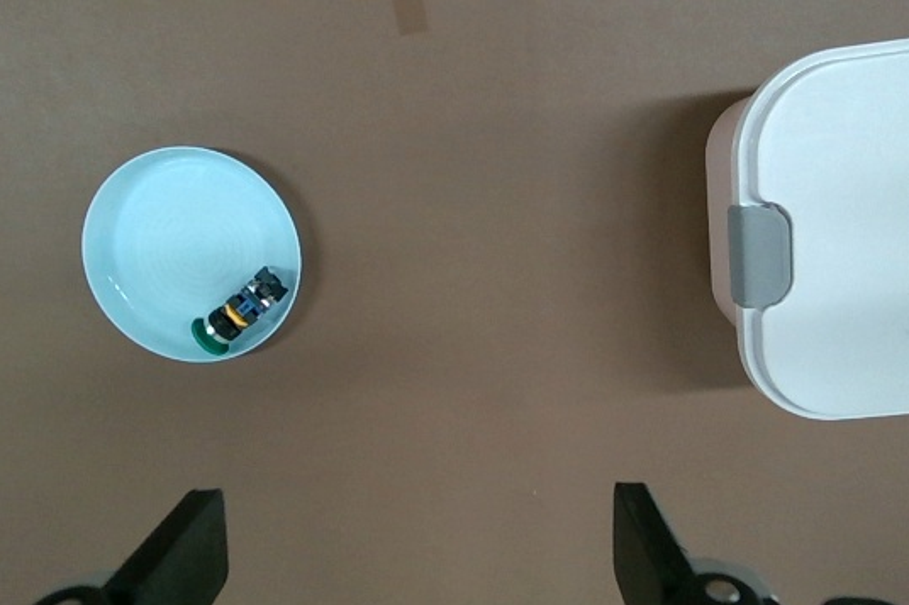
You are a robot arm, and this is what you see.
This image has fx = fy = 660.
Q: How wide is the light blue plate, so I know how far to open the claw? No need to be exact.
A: Around 7 in, I'd say.
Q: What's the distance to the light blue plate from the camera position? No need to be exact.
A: About 22 in.
